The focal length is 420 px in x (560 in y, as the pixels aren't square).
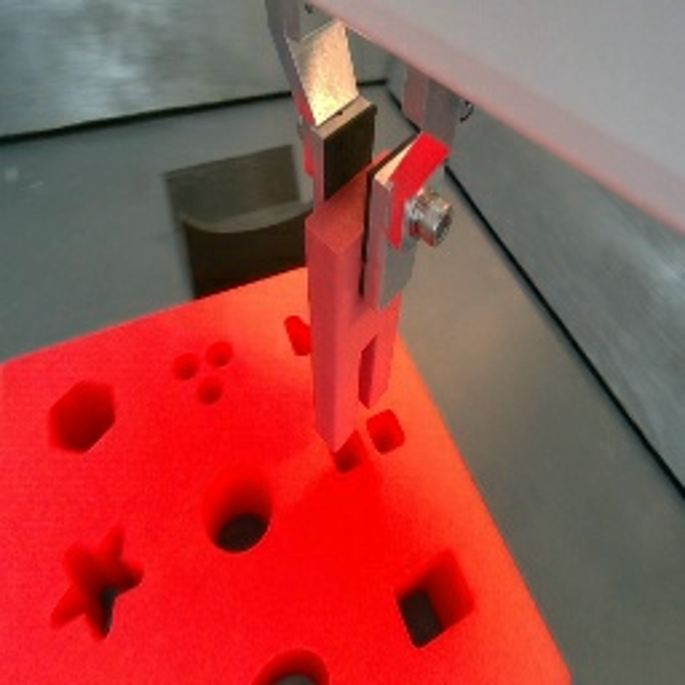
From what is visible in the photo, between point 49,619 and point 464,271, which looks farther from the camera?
point 464,271

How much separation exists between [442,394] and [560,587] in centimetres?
11.9

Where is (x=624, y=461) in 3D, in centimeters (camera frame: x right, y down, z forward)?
(21.4, 6.4, 30.6)

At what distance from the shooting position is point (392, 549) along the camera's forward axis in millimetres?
207

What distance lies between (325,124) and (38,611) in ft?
0.628

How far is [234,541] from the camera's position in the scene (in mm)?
239

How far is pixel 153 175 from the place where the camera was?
409 mm

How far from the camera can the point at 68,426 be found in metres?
0.235

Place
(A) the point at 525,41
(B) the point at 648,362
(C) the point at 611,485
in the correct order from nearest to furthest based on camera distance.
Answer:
(A) the point at 525,41, (C) the point at 611,485, (B) the point at 648,362

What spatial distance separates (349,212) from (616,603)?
0.858 ft

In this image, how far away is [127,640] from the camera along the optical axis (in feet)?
0.580

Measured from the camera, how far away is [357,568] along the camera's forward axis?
20.1cm

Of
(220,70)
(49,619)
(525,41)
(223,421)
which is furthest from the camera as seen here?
(220,70)

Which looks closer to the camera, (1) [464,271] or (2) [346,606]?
(2) [346,606]

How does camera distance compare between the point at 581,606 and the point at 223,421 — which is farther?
the point at 581,606

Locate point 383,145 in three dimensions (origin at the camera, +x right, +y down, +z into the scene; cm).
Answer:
(5.6, -16.9, 47.3)

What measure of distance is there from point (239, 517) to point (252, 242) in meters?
0.146

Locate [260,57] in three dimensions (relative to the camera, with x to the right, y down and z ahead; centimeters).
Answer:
(-8.5, -24.9, 48.0)

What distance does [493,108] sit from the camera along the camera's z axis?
67mm

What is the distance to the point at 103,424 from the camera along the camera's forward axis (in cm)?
25.0

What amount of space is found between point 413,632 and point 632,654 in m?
0.132

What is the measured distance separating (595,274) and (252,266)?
0.936 feet

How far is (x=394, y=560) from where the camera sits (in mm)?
205
